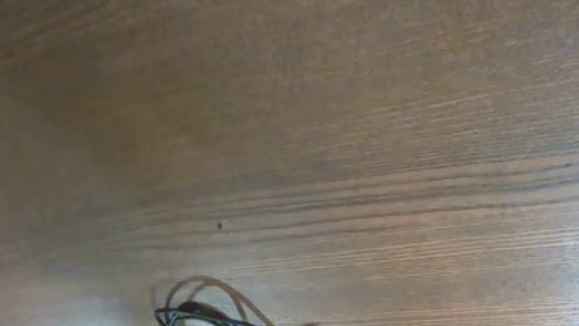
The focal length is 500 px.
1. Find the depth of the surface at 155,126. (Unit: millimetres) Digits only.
357
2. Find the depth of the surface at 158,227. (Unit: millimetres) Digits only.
379
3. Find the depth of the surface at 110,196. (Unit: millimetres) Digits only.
386
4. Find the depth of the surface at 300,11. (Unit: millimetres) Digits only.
305
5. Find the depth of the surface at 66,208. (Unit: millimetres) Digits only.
403
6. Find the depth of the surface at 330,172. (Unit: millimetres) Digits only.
324
